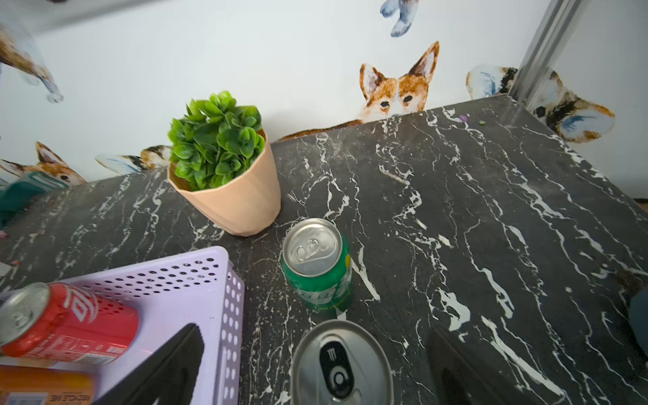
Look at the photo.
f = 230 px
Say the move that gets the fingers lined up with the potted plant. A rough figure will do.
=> left: 11 cm, up: 0 cm
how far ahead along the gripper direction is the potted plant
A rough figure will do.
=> 20 cm
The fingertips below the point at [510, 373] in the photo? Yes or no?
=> no
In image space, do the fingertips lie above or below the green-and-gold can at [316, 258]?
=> below
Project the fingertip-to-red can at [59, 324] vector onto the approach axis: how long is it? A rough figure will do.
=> 9 cm
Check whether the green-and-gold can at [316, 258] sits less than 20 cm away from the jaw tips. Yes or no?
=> yes
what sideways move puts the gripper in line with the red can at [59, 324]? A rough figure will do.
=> left: 26 cm
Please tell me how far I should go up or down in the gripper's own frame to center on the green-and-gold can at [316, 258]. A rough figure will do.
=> down: 4 cm
